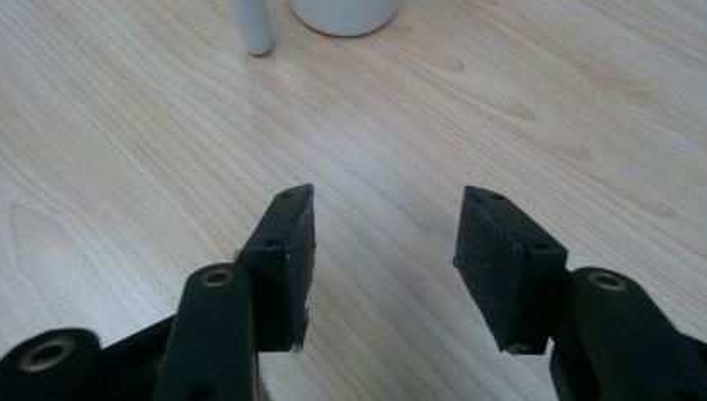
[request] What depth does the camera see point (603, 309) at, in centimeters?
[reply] About 6.1 cm from the camera.
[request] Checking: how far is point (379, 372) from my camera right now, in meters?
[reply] Its depth is about 0.151 m.
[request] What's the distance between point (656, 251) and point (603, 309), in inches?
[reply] It's about 6.3 in.
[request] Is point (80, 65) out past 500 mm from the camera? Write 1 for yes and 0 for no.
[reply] 0
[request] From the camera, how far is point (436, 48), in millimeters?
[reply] About 226 mm.
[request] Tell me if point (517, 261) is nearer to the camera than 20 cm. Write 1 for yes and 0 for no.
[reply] 1
